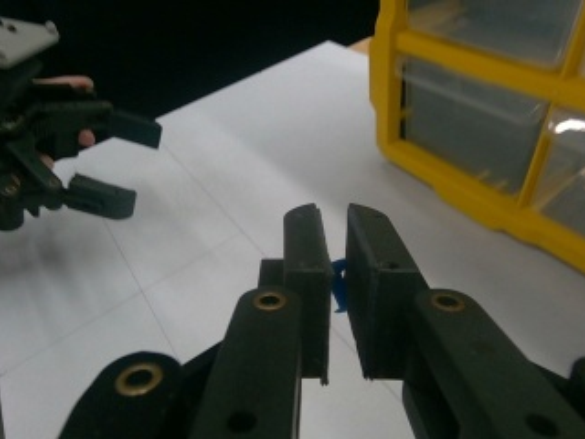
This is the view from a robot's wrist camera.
The camera sees point [181, 130] at a depth of 19 inches.
The segment joining point [181, 130] and point [13, 246] has a length of 8 inches.
Relative to the camera, point [315, 88] is deeper than point [399, 209] by 7 inches.
A string stretched from point [392, 264] to point [315, 88] would measure 18 inches.
Point [13, 246] is at a depth of 15 inches.
The Euclidean distance from point [496, 247] to point [4, 315] measures 15 inches.
Comparing point [392, 264] and point [496, 247], the smaller distance from the camera belongs to point [392, 264].
